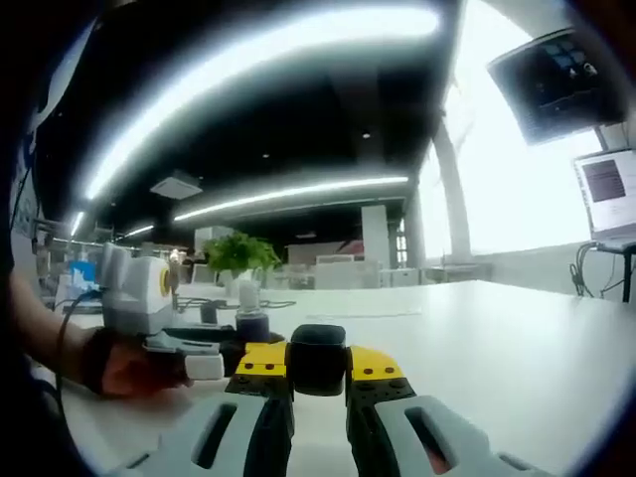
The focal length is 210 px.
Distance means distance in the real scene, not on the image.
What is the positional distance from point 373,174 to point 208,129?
2.968 meters

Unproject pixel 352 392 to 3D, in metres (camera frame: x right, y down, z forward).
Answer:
(0.009, 0.054, 0.063)

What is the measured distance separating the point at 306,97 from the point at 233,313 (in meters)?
2.349

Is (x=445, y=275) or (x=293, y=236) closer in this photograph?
(x=445, y=275)

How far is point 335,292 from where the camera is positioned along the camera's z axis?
1.016 m

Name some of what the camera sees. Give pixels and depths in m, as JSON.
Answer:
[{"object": "black rounded cap", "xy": [318, 358], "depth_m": 0.092}]

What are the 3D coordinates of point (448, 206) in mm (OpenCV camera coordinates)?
(1566, -505, 2387)

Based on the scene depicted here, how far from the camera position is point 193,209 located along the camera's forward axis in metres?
4.236

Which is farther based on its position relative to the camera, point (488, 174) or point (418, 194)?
point (418, 194)

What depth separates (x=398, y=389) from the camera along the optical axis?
2.45 inches

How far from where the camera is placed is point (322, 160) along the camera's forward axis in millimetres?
3283

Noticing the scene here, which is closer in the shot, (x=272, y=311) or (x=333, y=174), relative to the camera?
(x=272, y=311)

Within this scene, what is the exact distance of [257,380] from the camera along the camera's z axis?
6.7cm

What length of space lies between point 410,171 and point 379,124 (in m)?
1.593

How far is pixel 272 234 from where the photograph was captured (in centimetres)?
512.3

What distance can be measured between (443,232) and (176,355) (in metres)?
3.055

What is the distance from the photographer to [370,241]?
16.074ft

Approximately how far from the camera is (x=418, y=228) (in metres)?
4.052
